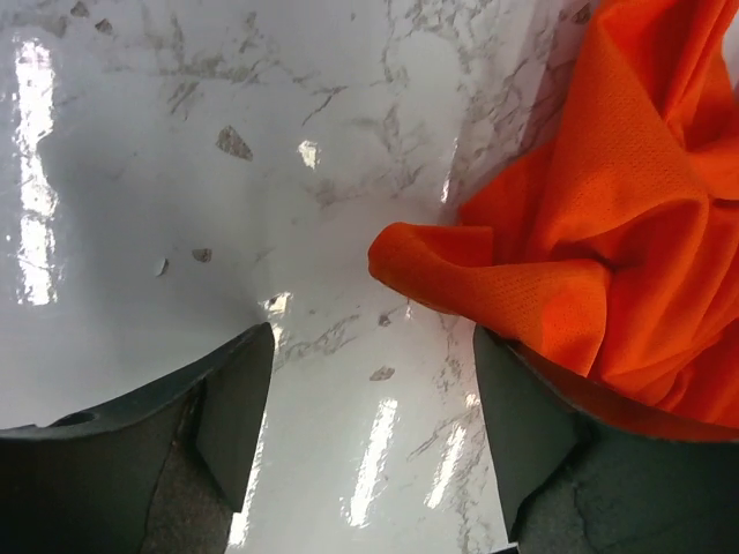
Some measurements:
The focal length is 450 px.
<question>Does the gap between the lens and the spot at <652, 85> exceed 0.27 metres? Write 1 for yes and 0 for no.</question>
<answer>0</answer>
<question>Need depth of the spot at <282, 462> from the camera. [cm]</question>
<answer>18.0 centimetres</answer>
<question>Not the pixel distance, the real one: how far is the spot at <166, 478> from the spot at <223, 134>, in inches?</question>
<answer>3.5 inches</answer>
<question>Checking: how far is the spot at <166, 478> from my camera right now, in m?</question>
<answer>0.074 metres</answer>
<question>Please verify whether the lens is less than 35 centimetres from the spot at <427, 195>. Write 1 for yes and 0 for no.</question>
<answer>1</answer>
